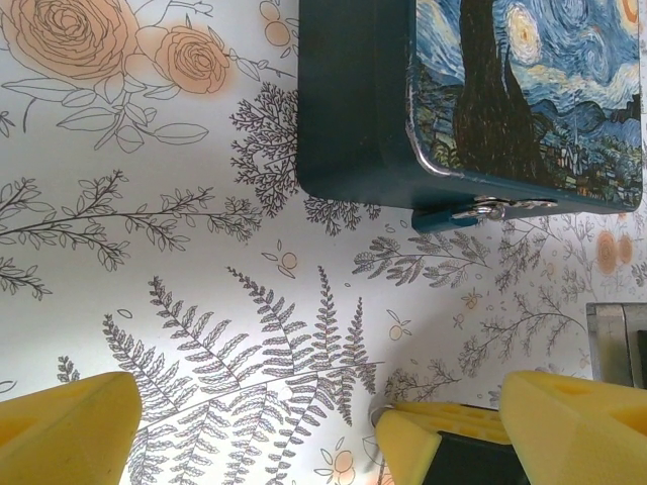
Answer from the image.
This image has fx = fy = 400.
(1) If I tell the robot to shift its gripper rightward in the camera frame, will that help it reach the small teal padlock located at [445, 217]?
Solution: Yes
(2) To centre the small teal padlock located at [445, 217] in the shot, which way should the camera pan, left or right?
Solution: Right
